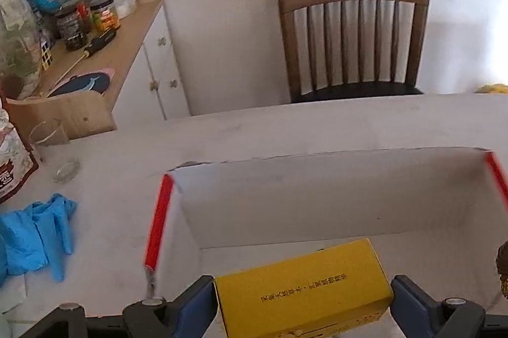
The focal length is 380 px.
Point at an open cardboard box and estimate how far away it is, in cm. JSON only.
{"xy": [338, 204], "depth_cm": 34.0}
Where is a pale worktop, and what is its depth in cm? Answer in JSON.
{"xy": [358, 123], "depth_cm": 50.5}
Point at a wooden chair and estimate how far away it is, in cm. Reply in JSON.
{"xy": [353, 38], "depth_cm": 108.1}
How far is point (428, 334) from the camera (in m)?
0.105
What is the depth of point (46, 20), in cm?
74.1
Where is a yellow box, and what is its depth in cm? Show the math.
Position in the image: (305, 297)
Edge pixels: (223, 321), (387, 277)
Apparent span = √((387 - 223)² + (321 - 277)²) = 170 px
Physical span ≈ 6.7 cm
Depth = focal length · physical span / apparent span = 380 · 6.7 / 170 = 15.0 cm
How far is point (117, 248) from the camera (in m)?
0.379
